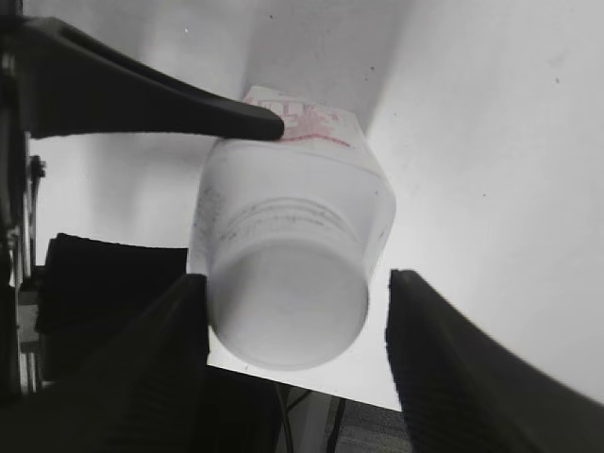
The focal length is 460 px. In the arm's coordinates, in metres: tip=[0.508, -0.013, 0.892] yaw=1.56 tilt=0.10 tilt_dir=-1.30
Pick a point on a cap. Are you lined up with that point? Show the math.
Cap: pixel (289, 303)
Going straight down, the gripper lands at: (299, 306)
Offset right in the picture ≈ -0.001 m
Offset up in the picture ≈ 0.009 m
Picture right, in the arm's axes = (cos(yaw), sin(yaw)) = (cos(1.56), sin(1.56)) = (0.011, 1.000)
Picture up, in the arm's axes = (-sin(yaw), cos(yaw)) = (-1.000, 0.011)
Move = offset right * picture right + offset up * picture up = -0.001 * (0.011, 1.000) + 0.009 * (-1.000, 0.011) = (-0.009, -0.001) m
Target = tip + move = (0.508, -0.013) + (-0.009, -0.001) = (0.499, -0.014) m
Length of the move = sqrt((-0.009)^2 + (-0.001)^2) = 0.009 m
Lined up (within 0.02 m)? 0.009 < 0.02, so yes
